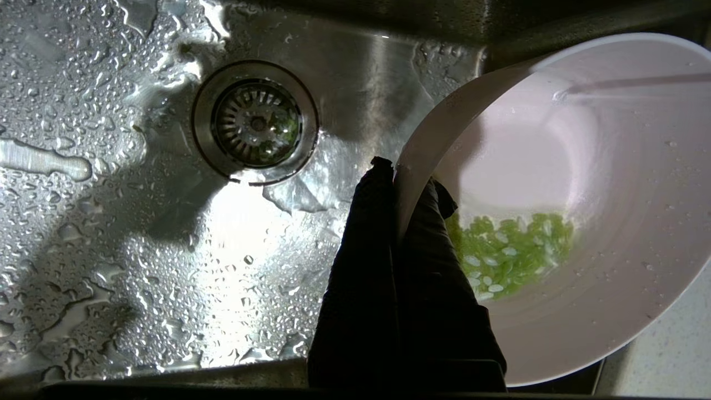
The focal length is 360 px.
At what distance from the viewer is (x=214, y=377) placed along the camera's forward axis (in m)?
0.408

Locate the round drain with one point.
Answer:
[255, 122]

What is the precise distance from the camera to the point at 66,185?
0.316 metres

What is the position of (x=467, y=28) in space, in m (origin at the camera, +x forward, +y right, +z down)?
(0.359, 0.110, -0.176)

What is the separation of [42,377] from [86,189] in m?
0.198

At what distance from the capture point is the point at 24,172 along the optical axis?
30.2 centimetres

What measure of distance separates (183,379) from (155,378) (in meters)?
0.027

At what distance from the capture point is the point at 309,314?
0.422 metres

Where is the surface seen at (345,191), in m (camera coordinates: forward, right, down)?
(0.399, -0.012, -0.016)

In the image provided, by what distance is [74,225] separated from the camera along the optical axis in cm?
32.7

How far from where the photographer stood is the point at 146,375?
0.385m

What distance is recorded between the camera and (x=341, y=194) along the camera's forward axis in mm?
398

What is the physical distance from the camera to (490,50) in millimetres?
381
